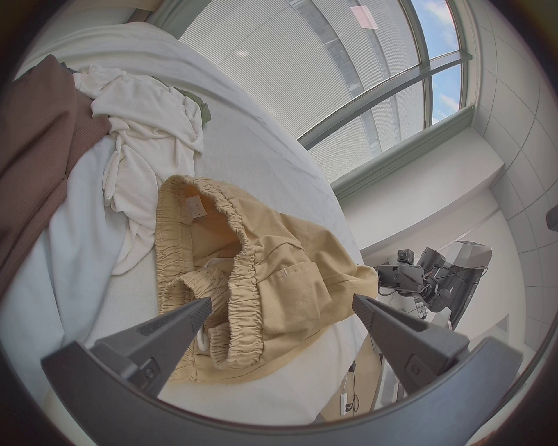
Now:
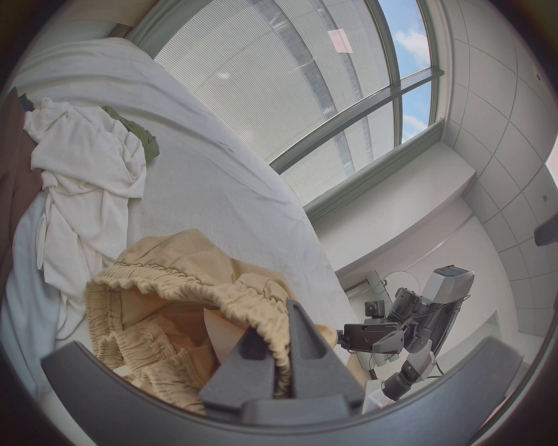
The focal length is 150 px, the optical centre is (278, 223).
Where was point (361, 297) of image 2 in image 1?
hidden
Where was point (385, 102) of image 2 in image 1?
[414, 82]
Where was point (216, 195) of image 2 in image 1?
[260, 160]
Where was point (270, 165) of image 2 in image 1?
[298, 140]
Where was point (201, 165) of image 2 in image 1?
[244, 133]
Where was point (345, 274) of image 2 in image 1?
[369, 255]
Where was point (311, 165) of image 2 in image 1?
[339, 142]
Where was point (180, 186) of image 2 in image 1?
[231, 148]
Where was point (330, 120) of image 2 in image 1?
[357, 98]
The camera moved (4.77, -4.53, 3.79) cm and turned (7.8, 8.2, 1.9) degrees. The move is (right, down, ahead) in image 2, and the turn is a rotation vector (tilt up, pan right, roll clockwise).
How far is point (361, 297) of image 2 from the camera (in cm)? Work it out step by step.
Match in image 1: hidden, so can't triangulate
Depth by eye ≈ 202.6 cm
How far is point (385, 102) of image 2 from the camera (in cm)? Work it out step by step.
Match in image 1: (414, 82)
Lens distortion: too large to triangulate
Depth by eye ≈ 102.6 cm
